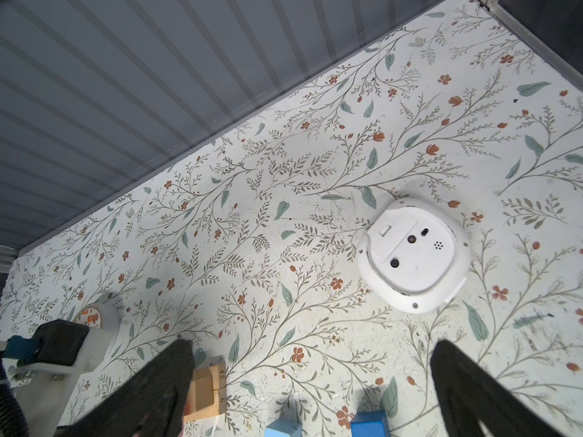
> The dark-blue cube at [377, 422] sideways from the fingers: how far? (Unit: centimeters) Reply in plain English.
Relative to the jaws, the side-to-side position of the dark-blue cube at [377, 422] is 5.9 cm to the right.
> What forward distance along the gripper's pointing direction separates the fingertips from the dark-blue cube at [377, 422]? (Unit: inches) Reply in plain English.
Looking down the gripper's axis, the fingertips are behind the dark-blue cube at [377, 422] by 2.1 in.
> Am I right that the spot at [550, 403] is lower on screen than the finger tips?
Yes.
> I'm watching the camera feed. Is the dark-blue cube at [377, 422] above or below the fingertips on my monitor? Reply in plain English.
In the photo, the dark-blue cube at [377, 422] is below the fingertips.
